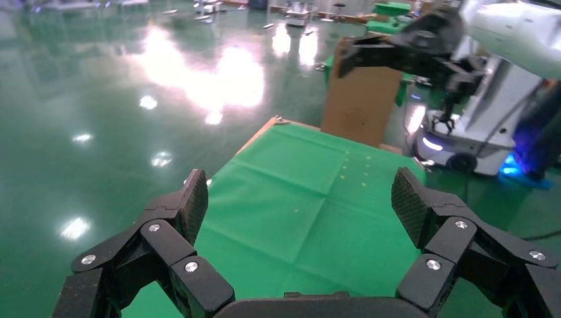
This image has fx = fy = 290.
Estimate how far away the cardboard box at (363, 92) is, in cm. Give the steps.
Physical size ≈ 39.2 cm
Endpoints: (329, 83), (394, 101)
Size in pixels = sqrt((394 - 329)^2 + (101 - 83)^2) = 67 px
Depth = focal length * physical size / size in pixels = 290 * 39.2 / 67 = 169.7 cm
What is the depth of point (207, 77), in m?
3.258
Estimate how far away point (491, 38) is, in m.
0.516
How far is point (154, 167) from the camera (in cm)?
192.9
